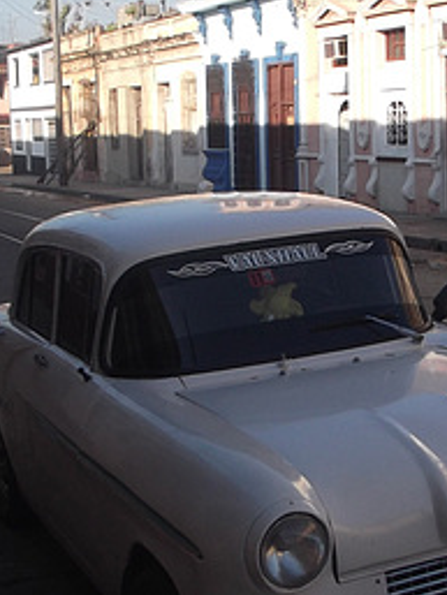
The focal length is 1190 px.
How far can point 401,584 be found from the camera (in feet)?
10.4

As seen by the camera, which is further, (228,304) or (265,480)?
(228,304)

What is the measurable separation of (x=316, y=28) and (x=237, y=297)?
79.0 feet

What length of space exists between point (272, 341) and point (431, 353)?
0.59 meters

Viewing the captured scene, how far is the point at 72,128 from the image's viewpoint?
4891 cm

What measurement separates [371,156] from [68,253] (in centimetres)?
2061

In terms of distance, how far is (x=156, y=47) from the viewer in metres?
38.8

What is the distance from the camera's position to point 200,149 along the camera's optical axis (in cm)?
3574

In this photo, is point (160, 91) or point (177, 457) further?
point (160, 91)

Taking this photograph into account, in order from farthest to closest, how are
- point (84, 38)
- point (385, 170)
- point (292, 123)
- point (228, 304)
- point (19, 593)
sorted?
1. point (84, 38)
2. point (292, 123)
3. point (385, 170)
4. point (19, 593)
5. point (228, 304)

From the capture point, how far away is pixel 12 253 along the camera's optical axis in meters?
18.4

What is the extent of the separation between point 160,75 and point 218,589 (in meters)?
36.7

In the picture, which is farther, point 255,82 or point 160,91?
point 160,91

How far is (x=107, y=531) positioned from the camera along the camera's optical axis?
3906 millimetres

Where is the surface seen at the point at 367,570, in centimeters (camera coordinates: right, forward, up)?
(38, 312, -72)

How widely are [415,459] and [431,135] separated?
19998mm

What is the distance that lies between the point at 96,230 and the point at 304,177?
77.8 feet

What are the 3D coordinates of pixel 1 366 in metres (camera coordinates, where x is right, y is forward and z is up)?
(-1.02, 5.51, -0.32)

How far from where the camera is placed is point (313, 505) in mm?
3045

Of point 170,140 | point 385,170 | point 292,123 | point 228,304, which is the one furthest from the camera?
point 170,140

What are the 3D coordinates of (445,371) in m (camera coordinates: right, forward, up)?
(0.75, 4.01, -0.25)

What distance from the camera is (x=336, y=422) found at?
11.5 ft

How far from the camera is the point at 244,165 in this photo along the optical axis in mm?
32097
